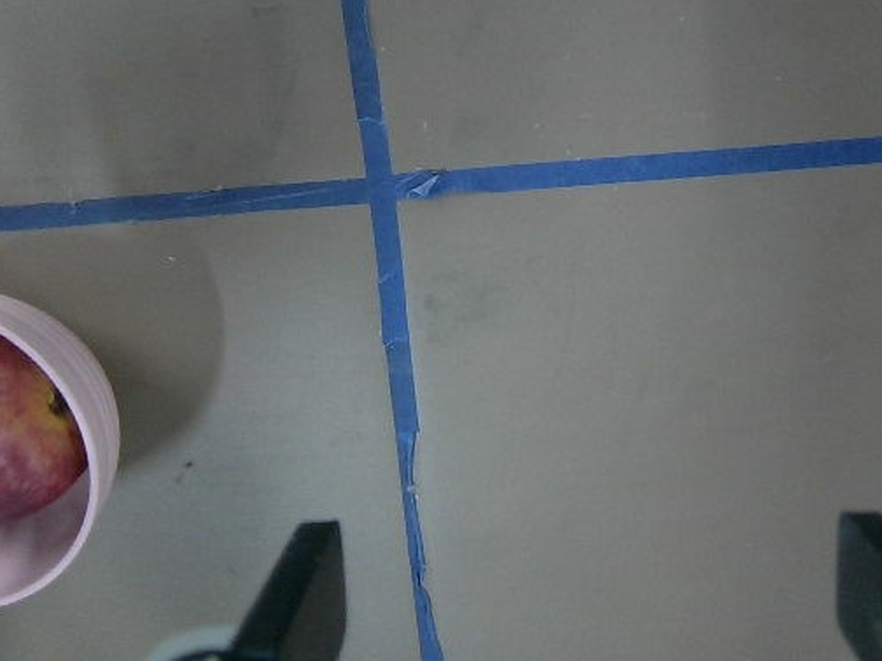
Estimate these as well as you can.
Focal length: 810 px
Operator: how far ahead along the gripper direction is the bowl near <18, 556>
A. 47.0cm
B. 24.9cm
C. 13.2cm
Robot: C. 13.2cm
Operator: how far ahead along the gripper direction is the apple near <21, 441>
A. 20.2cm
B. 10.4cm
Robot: B. 10.4cm
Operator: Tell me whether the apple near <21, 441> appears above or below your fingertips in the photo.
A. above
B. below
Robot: A. above
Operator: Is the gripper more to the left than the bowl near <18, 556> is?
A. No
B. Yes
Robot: A. No
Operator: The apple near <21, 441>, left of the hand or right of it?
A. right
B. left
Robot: B. left
